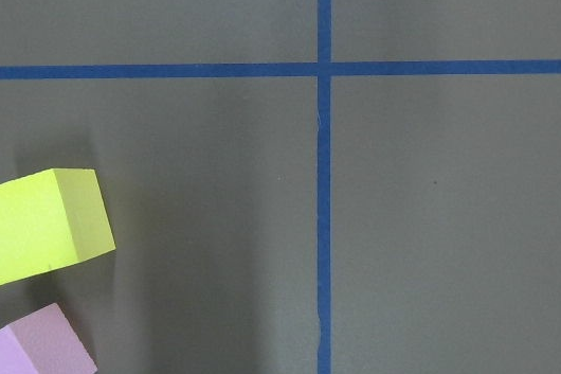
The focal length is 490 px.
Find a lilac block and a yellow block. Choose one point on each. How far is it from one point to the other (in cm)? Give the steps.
Lilac block: at (16, 370), depth ≈ 30.9 cm
Yellow block: at (40, 225), depth ≈ 31.0 cm
Difference in the image plane ≈ 9.3 cm
Depth difference = 31.0 - 30.9 = 0.1 cm
Straight-line distance = √(difference in the image plane² + depth difference²) = √(9.3² + 0.1²) = 9.3 cm
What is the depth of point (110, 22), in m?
0.37
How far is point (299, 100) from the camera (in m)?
0.36
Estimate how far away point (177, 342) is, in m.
0.37
